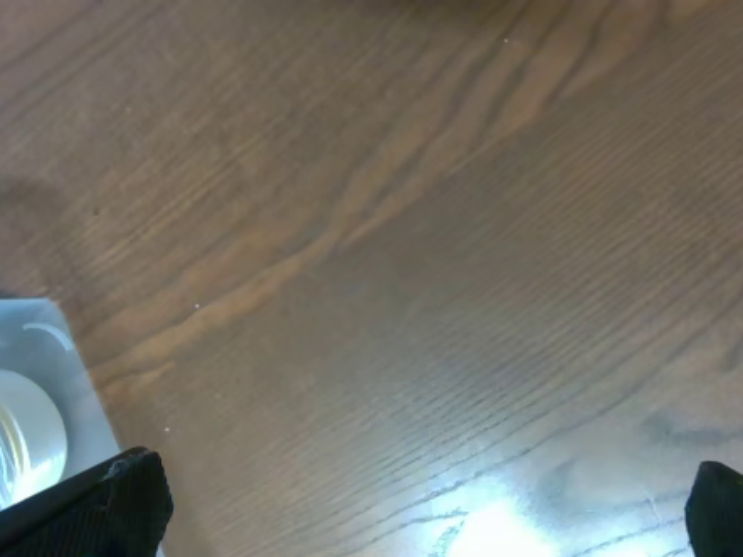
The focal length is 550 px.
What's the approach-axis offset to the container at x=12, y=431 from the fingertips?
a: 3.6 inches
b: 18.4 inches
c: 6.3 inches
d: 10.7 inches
c

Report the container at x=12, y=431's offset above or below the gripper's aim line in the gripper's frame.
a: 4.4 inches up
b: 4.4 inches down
b

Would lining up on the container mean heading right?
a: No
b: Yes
a

